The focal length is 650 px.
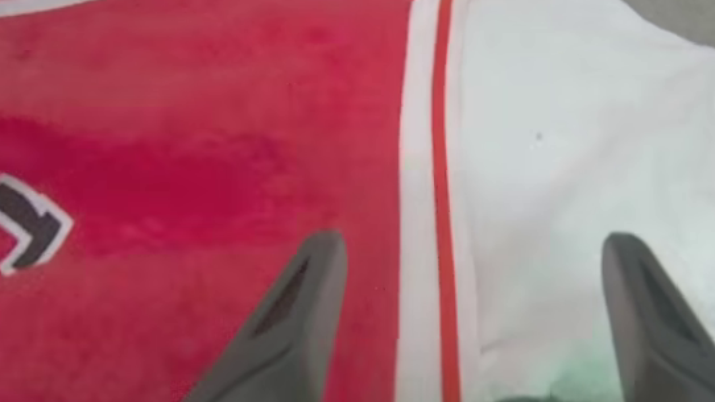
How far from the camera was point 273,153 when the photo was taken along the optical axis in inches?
6.48

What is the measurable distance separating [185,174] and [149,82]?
2.9 cm

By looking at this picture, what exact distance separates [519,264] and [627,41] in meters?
0.088

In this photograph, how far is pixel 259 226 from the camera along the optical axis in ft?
0.518

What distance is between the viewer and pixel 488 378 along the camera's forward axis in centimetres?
14.2

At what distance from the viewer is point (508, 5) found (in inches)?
7.71

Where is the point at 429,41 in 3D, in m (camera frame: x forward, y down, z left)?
(0.184, -0.046, -0.020)

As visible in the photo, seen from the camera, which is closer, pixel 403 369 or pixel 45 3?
pixel 403 369

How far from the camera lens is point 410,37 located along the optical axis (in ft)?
0.606

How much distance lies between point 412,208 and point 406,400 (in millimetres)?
43

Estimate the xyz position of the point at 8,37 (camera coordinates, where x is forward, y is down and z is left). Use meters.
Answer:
(0.193, -0.046, 0.096)

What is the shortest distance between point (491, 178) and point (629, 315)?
7.8 centimetres

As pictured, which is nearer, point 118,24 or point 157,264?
point 157,264

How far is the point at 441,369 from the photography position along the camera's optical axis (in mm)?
142

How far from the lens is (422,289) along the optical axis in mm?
149

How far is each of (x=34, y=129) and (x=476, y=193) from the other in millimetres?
104

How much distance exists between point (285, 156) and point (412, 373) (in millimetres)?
60

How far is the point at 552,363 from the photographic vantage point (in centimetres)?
14.2

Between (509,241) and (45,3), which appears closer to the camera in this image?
(509,241)

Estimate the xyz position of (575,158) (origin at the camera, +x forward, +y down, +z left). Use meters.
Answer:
(0.167, -0.011, -0.057)

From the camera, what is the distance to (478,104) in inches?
6.84
